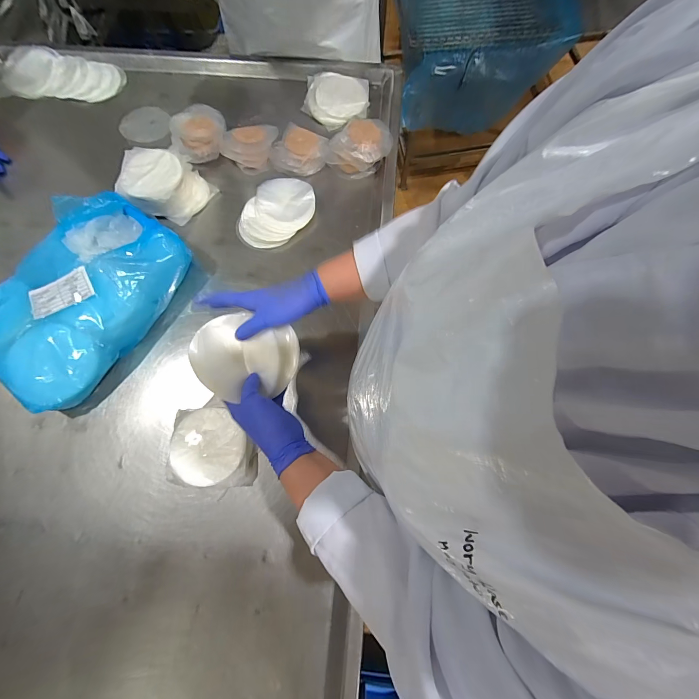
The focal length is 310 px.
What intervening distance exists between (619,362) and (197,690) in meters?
0.689

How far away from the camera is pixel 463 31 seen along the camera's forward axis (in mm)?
1105

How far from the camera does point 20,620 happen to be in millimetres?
483

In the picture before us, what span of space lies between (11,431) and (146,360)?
253mm

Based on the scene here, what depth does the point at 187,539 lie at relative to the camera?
516 mm

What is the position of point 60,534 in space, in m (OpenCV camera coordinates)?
(-0.486, 0.311, 0.519)

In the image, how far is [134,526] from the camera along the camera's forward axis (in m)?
0.522

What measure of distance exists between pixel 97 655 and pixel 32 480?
301mm

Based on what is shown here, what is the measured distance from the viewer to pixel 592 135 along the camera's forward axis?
0.551 ft

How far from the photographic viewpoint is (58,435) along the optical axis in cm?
55.9

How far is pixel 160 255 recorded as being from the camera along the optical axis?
0.573 m

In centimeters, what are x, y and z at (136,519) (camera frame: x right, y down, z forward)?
(-36.3, 28.9, 52.5)

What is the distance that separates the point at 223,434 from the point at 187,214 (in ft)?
1.648

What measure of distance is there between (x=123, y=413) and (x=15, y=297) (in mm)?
278

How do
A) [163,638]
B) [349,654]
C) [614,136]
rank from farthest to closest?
1. [349,654]
2. [163,638]
3. [614,136]

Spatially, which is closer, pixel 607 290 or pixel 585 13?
pixel 607 290

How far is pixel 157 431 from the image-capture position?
1.871 ft

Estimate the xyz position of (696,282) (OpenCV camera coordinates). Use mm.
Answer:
(126, -24, 112)

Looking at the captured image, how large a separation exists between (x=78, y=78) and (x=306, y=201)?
760 mm

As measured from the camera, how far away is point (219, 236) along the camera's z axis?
0.686m

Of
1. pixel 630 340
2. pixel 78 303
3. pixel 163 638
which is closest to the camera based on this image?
pixel 630 340

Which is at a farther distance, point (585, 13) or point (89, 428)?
point (585, 13)

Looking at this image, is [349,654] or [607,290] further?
[349,654]
